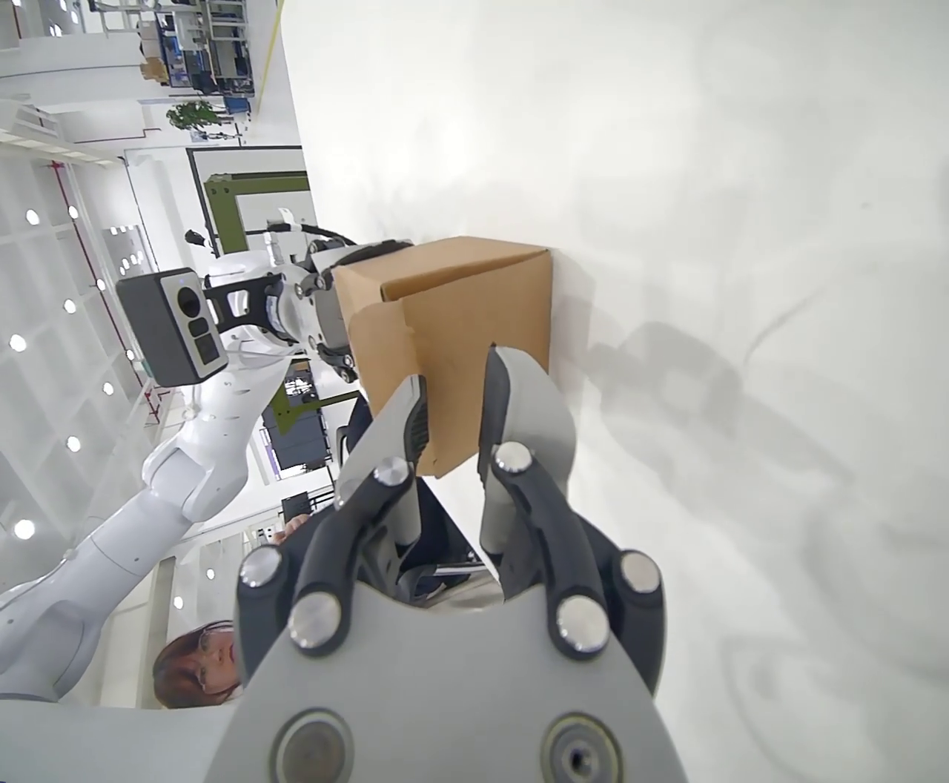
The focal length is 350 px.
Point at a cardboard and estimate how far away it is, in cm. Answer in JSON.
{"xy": [430, 308], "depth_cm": 13.4}
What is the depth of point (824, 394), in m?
0.084
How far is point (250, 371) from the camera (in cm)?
37.1
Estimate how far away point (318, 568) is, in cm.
6.2
